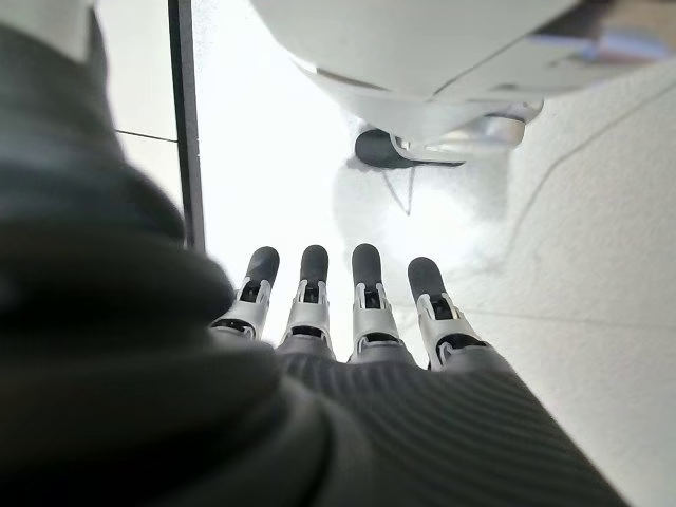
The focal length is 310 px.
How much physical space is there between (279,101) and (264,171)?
12.0cm

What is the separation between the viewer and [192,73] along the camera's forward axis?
1.777ft

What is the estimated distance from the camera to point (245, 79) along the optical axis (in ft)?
1.80

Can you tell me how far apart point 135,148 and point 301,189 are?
257mm

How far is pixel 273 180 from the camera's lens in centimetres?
56.6

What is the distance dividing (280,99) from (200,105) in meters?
0.15

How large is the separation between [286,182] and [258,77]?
0.606 feet

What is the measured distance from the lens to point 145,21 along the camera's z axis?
17.37 inches

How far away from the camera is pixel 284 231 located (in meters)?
0.58

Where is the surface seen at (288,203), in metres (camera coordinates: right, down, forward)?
(-0.037, -0.094, 0.564)

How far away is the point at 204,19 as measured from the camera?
0.54 meters

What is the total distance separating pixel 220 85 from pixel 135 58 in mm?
158

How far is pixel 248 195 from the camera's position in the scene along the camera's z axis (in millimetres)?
585

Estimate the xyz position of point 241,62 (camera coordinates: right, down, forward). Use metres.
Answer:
(-0.118, -0.335, 0.546)

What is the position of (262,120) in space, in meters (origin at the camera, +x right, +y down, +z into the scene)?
(-0.083, -0.238, 0.555)

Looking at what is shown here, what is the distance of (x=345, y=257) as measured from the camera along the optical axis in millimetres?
545

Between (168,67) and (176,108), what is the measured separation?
59mm

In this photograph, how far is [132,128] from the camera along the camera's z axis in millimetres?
431
